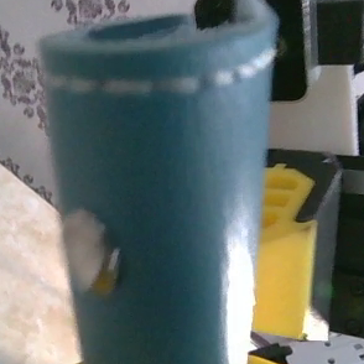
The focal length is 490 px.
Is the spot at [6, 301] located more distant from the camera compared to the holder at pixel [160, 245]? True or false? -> True.
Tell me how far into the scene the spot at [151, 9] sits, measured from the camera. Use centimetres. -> Approximately 60 centimetres.
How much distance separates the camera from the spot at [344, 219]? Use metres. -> Looks like 0.18 metres.
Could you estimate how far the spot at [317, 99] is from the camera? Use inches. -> Its depth is about 7 inches.
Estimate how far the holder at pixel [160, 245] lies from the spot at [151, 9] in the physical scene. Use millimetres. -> Straight line: 601 millimetres.
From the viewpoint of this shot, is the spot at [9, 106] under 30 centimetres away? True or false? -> False.
